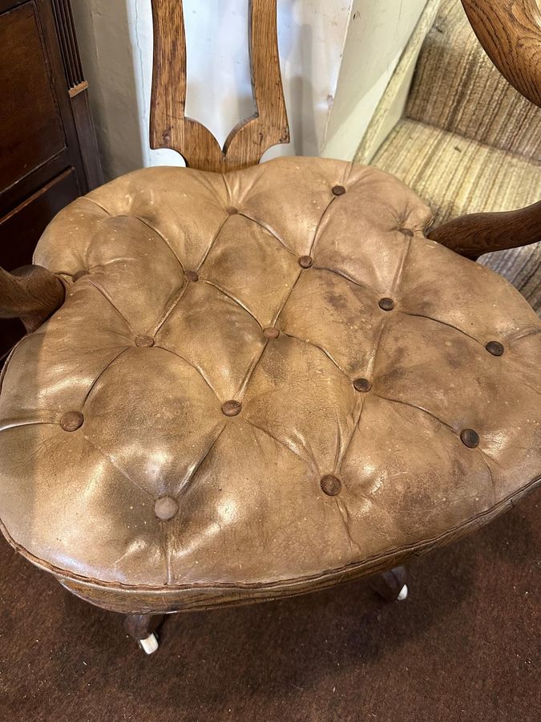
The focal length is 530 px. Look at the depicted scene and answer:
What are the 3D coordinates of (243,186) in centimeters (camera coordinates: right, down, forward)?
(-4, -26, 79)

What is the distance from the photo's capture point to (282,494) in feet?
1.76

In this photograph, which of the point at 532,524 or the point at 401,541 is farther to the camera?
the point at 532,524

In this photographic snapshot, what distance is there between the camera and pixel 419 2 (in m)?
1.04

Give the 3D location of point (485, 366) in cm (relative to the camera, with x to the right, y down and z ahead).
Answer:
(26, 1, 64)

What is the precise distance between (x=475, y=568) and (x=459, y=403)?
0.54 meters

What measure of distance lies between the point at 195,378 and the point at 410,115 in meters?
0.99

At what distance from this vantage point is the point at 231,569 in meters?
0.50

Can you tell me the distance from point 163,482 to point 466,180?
3.10 feet

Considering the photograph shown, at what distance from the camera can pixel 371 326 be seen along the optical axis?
26.7 inches

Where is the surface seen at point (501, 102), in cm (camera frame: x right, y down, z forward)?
(50, -56, 114)

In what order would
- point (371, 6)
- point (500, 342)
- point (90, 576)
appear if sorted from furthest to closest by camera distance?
1. point (371, 6)
2. point (500, 342)
3. point (90, 576)

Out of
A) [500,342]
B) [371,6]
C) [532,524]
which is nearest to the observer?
[500,342]

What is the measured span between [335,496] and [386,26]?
2.73 feet

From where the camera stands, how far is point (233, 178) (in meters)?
0.79

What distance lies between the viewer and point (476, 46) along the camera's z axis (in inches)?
43.3

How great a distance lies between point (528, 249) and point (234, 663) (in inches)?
37.3

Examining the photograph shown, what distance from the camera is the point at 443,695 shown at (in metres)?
0.86

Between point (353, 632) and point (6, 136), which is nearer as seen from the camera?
point (6, 136)

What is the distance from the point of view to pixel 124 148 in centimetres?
118

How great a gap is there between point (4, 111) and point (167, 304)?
364mm

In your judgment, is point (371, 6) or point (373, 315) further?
point (371, 6)

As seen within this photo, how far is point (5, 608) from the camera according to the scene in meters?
0.88
